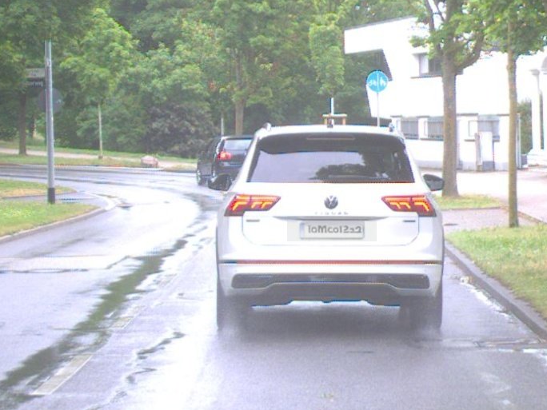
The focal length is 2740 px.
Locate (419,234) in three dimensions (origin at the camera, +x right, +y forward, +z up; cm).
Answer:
(110, 2074, -22)

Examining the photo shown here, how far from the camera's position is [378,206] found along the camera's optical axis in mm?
20701

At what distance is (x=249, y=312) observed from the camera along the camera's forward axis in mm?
20839

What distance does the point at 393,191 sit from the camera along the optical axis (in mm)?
20707

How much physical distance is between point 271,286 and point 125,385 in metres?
4.08

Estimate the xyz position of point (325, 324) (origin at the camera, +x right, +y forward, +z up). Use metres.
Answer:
(0.40, 20.74, -0.89)

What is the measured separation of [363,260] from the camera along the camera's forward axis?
20.7 m

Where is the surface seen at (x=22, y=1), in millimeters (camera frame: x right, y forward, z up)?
(-5252, 57541, 4236)

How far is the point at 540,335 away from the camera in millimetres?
20438

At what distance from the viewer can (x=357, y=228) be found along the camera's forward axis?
67.9ft

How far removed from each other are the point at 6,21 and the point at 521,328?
37000 mm

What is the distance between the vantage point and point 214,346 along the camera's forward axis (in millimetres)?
19477

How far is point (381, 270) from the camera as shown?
20.6m

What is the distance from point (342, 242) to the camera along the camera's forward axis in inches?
815
